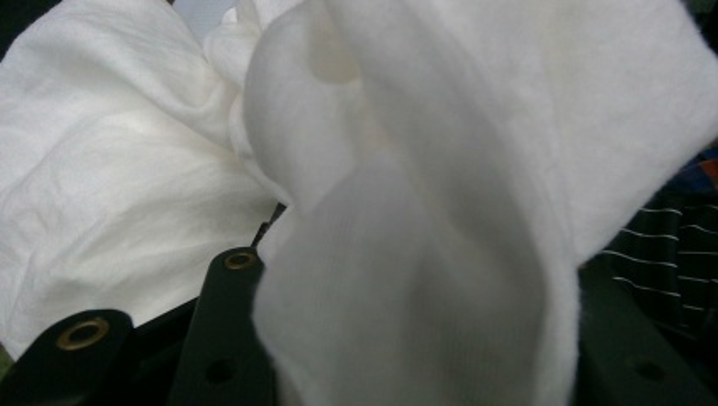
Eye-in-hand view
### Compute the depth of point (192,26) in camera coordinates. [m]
0.493 metres

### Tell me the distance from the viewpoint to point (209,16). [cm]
49.5 centimetres

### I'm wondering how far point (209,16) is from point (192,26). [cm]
2.7 centimetres

